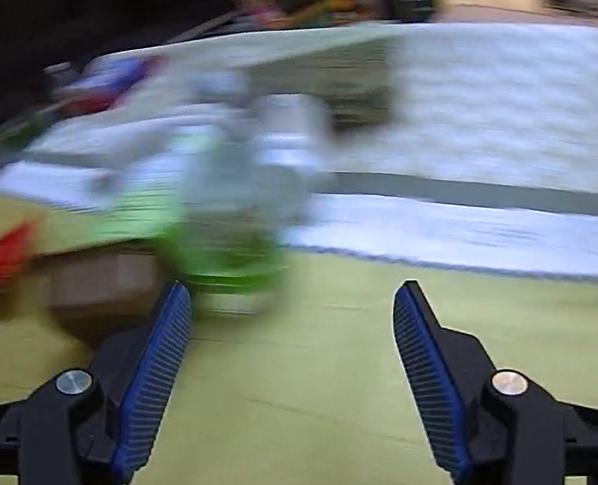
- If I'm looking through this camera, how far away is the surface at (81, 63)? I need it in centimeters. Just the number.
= 150
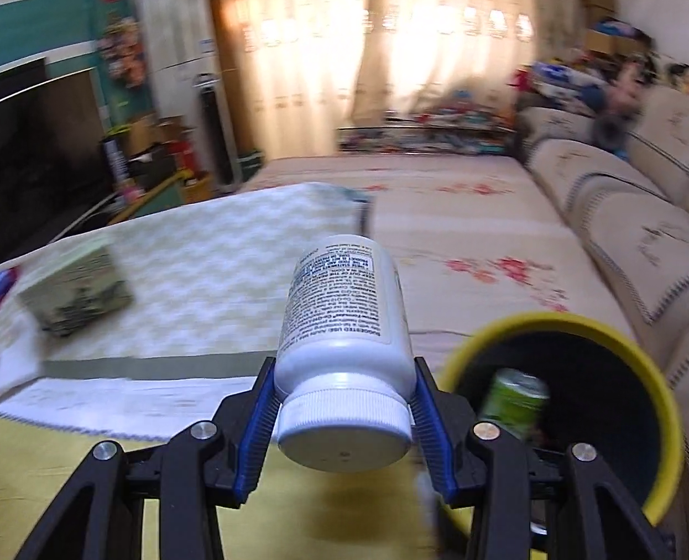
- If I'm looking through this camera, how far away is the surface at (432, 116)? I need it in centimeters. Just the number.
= 223
